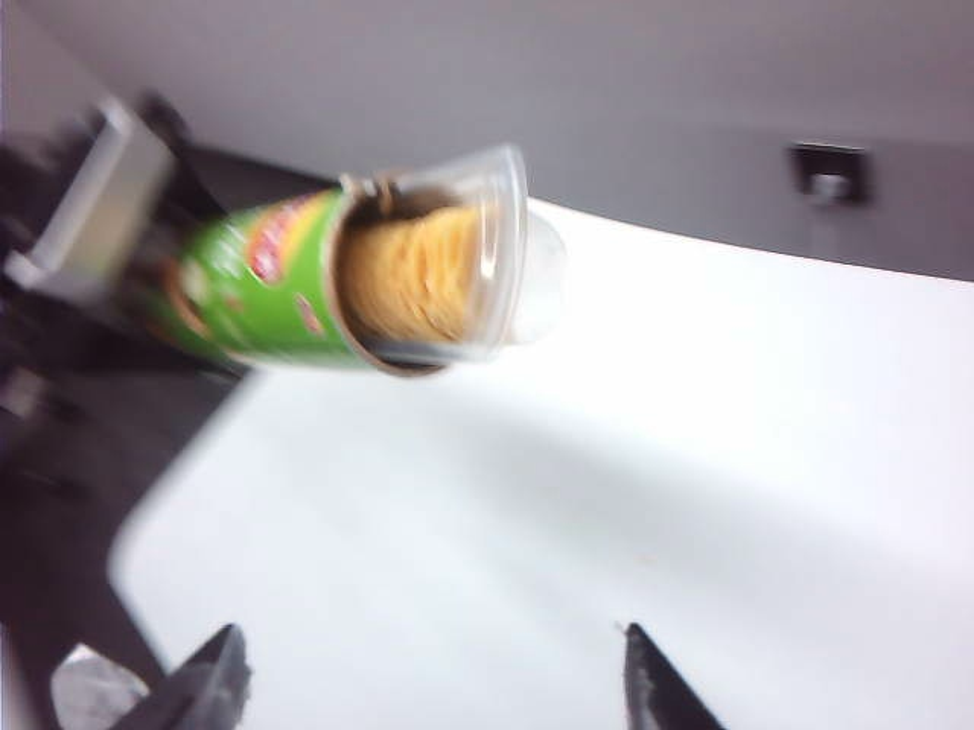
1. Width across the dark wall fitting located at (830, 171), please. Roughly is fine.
about 99 mm
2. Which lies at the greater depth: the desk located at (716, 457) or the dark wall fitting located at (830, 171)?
the dark wall fitting
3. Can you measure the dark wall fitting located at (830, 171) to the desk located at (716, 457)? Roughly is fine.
about 635 mm
